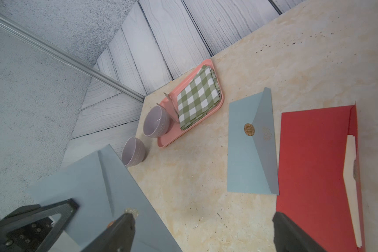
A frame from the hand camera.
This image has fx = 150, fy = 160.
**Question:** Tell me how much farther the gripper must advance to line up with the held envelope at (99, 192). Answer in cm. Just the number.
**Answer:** 7.9

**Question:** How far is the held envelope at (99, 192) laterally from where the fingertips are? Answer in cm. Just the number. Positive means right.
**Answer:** -14.1

